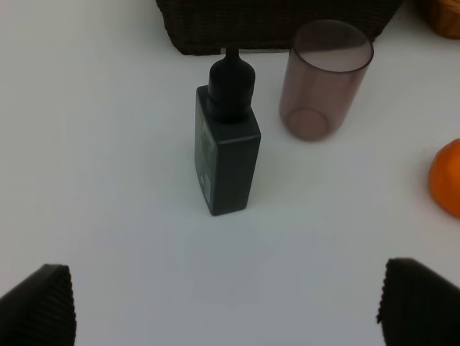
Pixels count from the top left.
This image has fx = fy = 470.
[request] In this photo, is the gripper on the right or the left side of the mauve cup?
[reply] Left.
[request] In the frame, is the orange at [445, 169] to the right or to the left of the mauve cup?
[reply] Right.
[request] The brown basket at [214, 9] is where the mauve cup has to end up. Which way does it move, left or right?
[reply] Left.
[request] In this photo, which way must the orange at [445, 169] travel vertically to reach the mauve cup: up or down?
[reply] Up.
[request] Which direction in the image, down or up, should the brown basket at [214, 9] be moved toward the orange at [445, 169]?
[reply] Down.
